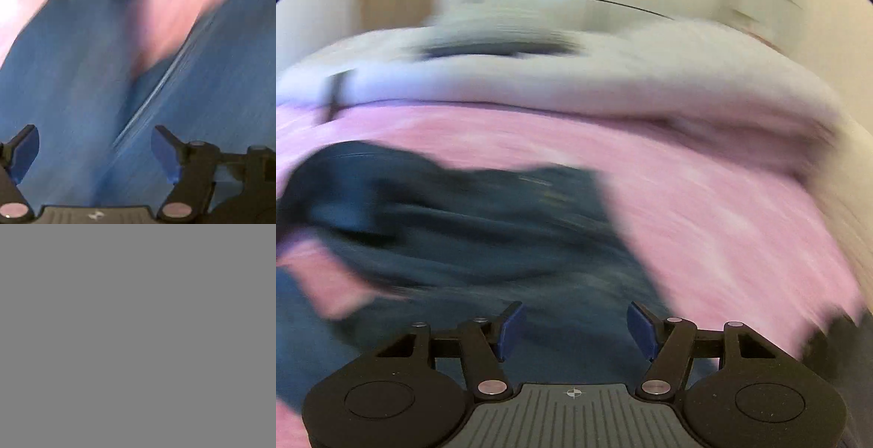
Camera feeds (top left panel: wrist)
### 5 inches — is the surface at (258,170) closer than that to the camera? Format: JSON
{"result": true}

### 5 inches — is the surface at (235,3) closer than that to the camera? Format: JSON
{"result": false}

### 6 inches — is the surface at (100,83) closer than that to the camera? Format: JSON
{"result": false}

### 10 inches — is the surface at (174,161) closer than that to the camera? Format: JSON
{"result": true}

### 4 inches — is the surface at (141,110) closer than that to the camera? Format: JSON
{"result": false}

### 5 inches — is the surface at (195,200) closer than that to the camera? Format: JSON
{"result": true}

